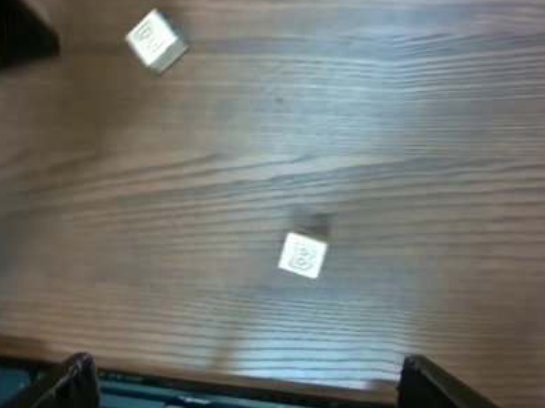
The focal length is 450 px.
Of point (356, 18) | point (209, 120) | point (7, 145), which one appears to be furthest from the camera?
point (7, 145)

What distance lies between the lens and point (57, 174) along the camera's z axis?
393mm

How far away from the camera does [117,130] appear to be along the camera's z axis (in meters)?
0.379

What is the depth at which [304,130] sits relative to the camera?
35.7 centimetres

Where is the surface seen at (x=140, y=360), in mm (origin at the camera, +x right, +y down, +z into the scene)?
(-123, 146, 406)

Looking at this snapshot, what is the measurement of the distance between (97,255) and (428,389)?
0.368 m

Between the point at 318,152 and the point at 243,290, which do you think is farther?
the point at 243,290

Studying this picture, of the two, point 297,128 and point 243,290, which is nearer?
point 297,128

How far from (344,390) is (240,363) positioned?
0.300ft

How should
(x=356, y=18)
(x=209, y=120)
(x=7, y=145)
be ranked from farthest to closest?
(x=7, y=145) > (x=209, y=120) > (x=356, y=18)

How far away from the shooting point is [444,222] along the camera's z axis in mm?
351

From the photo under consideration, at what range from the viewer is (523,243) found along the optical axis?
0.344m

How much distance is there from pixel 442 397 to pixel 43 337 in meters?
0.435

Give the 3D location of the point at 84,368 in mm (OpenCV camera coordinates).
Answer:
(-37, 33, 86)

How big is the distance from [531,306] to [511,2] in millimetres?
224

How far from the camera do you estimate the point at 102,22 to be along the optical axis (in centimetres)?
36.9

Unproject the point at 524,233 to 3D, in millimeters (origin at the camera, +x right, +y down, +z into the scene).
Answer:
(188, 22, 343)

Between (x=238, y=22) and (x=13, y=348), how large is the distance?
37.4 centimetres

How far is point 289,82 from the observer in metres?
0.354

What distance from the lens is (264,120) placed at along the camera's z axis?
14.20 inches

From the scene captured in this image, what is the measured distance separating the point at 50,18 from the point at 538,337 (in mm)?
474

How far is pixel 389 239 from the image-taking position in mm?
359
